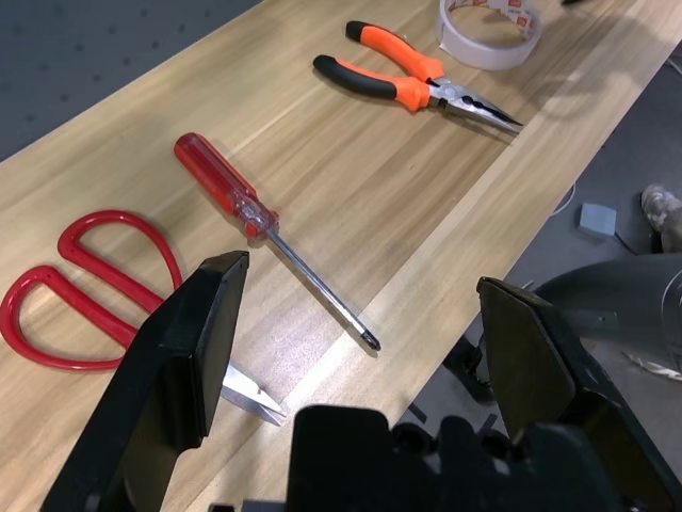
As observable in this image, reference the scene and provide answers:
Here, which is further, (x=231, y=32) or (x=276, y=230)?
(x=231, y=32)

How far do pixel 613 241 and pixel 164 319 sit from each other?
1067 mm

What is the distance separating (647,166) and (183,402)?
4.137 ft

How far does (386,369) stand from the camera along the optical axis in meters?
0.225

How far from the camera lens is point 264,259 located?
256 millimetres

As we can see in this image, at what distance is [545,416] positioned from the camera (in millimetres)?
83

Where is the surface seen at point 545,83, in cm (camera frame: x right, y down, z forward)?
(16.2, -13.6, 32.2)

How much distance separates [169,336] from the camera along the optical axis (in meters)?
0.084

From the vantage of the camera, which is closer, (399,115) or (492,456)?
(492,456)

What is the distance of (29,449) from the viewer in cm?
20.9

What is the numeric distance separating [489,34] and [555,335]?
33.8cm

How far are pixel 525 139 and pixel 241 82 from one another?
8.53 inches

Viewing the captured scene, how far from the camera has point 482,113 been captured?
30.0 cm

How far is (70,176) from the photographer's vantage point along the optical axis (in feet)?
0.936

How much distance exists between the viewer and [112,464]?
0.061m

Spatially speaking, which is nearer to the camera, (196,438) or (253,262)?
(196,438)

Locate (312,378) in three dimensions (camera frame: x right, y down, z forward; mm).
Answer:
(-13, 63, 224)

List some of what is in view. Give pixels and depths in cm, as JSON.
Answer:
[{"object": "scissors", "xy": [82, 303], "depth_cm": 23.2}, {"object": "pliers", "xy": [417, 85], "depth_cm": 30.5}, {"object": "roll", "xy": [490, 32], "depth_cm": 34.7}, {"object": "screwdriver", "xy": [266, 228], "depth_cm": 25.8}]
